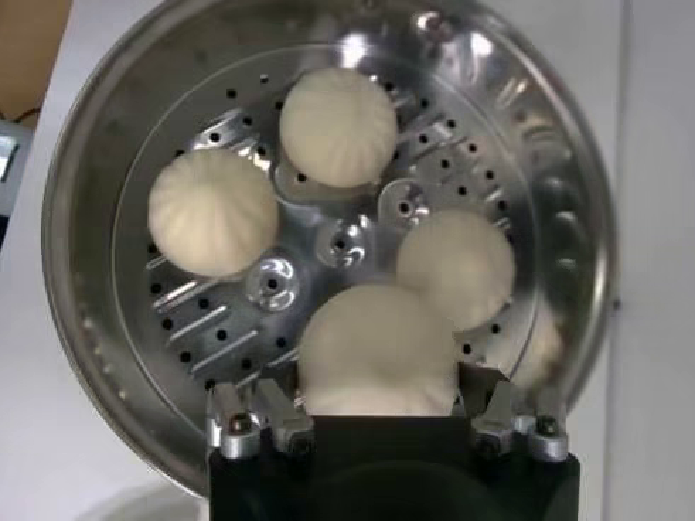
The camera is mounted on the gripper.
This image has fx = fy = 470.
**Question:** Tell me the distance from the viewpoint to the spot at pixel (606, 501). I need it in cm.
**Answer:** 45.1 cm.

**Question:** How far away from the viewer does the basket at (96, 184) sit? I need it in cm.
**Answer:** 25.3 cm.

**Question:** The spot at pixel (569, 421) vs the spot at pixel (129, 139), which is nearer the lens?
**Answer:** The spot at pixel (129, 139).

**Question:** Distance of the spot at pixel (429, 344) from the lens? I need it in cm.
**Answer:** 22.6 cm.

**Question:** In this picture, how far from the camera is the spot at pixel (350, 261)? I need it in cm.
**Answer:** 30.8 cm.

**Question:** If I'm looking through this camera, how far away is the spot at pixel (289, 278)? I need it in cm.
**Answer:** 30.1 cm.

